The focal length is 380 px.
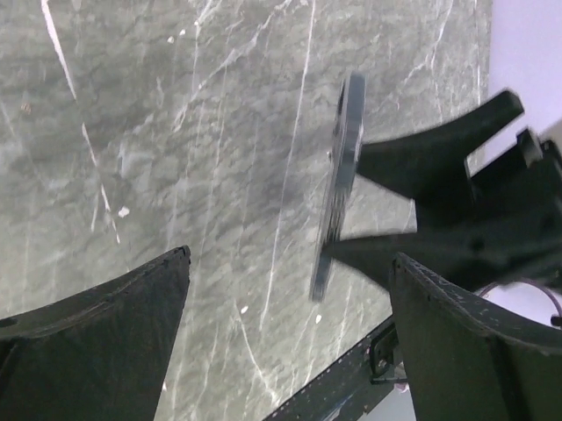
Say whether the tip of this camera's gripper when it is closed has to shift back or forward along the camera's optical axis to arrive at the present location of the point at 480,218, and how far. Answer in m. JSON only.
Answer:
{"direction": "forward", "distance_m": 0.073}

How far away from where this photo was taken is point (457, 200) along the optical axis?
24.7cm

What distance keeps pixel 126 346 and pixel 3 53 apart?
19.5 cm

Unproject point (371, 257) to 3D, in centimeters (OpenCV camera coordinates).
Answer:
(5.1, 2.6, 21.0)

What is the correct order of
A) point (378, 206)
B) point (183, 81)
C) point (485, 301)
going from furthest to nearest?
point (378, 206) > point (183, 81) > point (485, 301)

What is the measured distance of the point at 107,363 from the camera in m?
0.089

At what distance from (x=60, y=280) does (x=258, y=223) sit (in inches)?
6.11

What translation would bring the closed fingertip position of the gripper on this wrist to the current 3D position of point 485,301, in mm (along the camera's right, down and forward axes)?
(48, 5, -57)

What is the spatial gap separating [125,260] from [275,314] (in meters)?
0.161

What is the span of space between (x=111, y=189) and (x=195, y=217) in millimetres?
65

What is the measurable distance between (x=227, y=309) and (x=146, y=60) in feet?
0.677

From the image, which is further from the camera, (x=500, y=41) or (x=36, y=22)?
(x=500, y=41)

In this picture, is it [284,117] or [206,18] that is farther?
[284,117]

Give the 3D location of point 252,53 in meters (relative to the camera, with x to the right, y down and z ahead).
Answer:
(-0.022, -0.126, 0.304)

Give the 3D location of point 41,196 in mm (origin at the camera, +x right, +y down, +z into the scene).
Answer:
(-141, -9, 231)

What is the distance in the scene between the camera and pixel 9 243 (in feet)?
0.738

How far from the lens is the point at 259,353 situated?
36.9cm

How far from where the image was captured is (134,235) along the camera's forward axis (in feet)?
0.889

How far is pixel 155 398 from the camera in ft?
0.389

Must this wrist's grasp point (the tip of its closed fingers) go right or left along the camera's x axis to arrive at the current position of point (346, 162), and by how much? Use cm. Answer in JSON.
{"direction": "right", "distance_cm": 3.0}

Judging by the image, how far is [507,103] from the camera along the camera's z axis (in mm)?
222

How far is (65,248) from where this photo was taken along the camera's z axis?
244 mm

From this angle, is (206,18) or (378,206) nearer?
(206,18)

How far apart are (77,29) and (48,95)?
0.042 m

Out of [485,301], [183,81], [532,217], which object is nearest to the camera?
[485,301]

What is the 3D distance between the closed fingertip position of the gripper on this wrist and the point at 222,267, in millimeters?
184

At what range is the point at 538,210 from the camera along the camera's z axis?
174 mm
